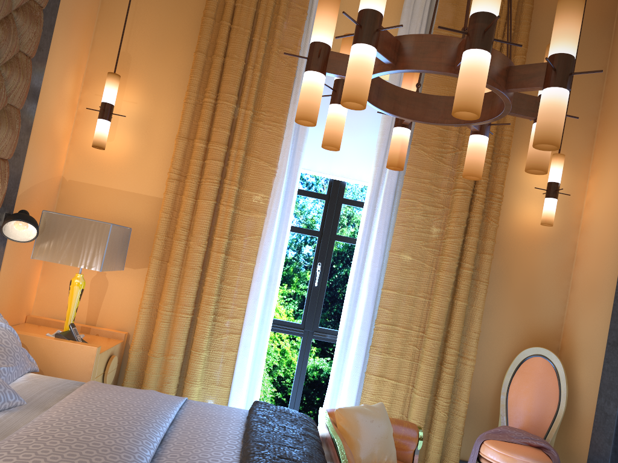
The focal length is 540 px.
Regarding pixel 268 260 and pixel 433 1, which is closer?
pixel 268 260

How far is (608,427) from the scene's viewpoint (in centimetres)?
334

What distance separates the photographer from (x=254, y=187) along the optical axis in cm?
383

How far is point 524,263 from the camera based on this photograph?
411cm

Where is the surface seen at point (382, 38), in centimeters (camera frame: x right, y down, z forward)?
(25, -70, 184)

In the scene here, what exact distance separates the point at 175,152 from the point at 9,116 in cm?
111

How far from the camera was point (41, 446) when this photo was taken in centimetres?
188

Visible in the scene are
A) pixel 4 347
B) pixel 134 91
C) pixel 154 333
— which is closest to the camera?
pixel 4 347

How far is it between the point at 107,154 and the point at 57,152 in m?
0.34

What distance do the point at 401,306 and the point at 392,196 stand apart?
80cm

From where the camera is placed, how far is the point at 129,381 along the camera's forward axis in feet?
12.0

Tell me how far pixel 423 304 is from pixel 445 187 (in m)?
0.87

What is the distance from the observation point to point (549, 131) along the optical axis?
1791 millimetres

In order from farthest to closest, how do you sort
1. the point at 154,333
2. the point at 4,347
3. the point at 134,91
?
the point at 134,91 → the point at 154,333 → the point at 4,347

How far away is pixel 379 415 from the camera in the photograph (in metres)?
2.99

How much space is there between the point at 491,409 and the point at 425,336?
81 cm

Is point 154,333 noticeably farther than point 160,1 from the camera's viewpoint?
No

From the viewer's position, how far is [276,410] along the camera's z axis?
2921mm

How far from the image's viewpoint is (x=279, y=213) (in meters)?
3.90

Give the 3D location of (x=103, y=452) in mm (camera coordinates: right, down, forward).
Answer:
(-735, 751, 1914)

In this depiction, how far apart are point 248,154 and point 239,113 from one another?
30 cm

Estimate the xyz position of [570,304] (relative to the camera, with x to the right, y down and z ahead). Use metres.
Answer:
(1.99, 0.47, 4.09)
